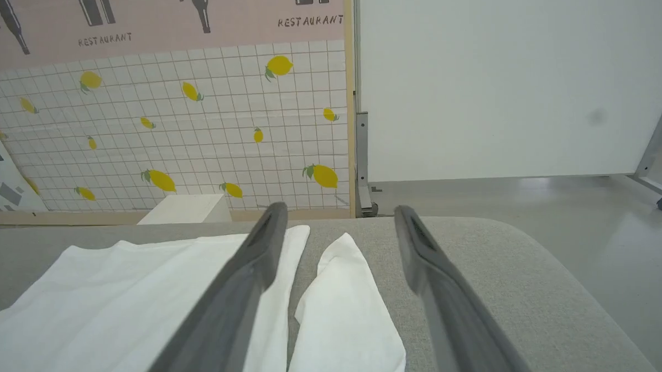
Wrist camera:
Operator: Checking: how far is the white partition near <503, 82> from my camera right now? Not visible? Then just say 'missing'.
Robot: approximately 0.917 m
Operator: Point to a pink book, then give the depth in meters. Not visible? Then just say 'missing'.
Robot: missing
